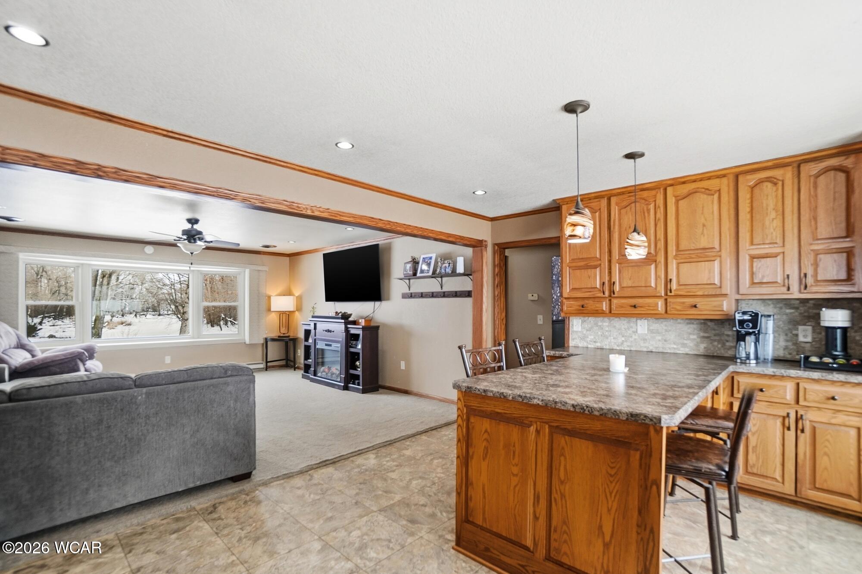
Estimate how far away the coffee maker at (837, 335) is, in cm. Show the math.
Edge pixels: (836, 308), (836, 357)
True size ≈ 34.1 cm
Apparent size = 357 − 308 = 49 px
Focal length ≈ 360 px
Depth = focal length × true size / apparent size = 360 × 34.1 / 49 = 250.5 cm
